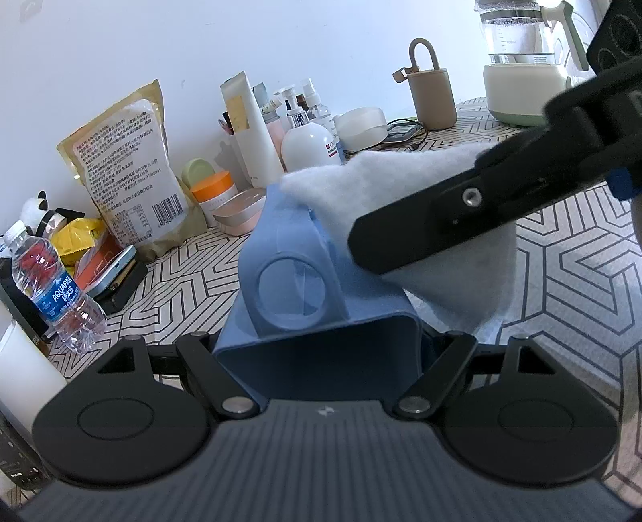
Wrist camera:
Operator: What is the true 3D distance from the patterned table at pixel <562, 281> to the spot at pixel <509, 352>? A rough figure will do. Spell it out.
Robot: Five inches
Operator: how about the blue plastic container at pixel <317, 321>, is it farther than 7 inches from the camera
Robot: No
Operator: What's the depth of the patterned table at pixel <562, 281> in this frame? A rough figure will do. Spell it out.
Robot: Six inches
Operator: How far is the spot at pixel <409, 141> to the blue plastic container at pixel <317, 321>? A rough figure will do. Spell it out.
Robot: Nineteen inches
